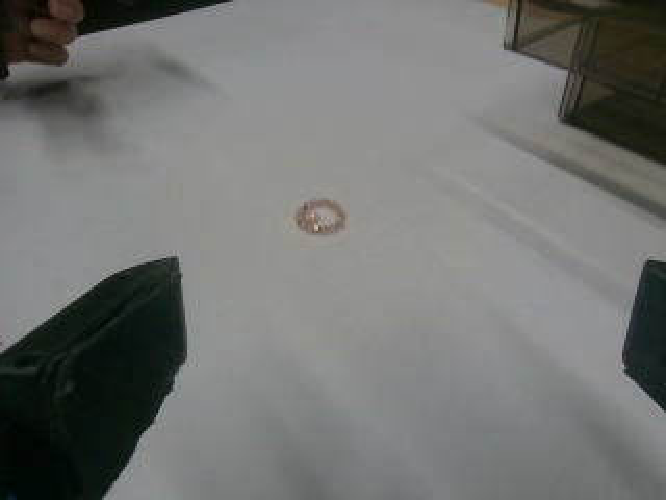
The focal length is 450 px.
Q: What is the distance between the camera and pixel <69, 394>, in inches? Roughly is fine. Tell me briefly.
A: The distance from the camera to pixel <69, 394> is 2 inches.
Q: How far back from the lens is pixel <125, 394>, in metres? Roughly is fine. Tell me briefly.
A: From where the picture was taken, pixel <125, 394> is about 0.07 metres away.
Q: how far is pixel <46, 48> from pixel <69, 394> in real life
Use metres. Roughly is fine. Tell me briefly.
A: Straight-line distance, pixel <69, 394> to pixel <46, 48>: 0.41 metres.
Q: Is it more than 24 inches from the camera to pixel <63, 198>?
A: nope
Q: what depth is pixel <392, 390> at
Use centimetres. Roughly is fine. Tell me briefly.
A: From the viewpoint of this photo, pixel <392, 390> is 17 centimetres away.
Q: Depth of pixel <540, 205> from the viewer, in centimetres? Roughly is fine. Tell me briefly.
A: Along the camera's viewing axis, pixel <540, 205> is 23 centimetres out.
